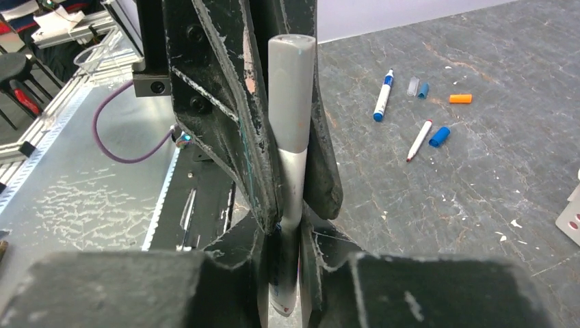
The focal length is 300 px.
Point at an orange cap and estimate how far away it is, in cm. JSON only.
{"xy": [460, 98], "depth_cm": 46.2}
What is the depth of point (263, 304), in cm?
8.6
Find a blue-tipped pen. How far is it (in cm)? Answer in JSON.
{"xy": [381, 94], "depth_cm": 50.4}
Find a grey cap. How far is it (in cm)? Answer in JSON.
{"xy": [292, 89], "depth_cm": 8.0}
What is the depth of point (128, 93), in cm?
74.4
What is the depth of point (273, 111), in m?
0.086
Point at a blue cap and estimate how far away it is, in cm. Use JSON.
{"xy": [438, 137], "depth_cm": 41.8}
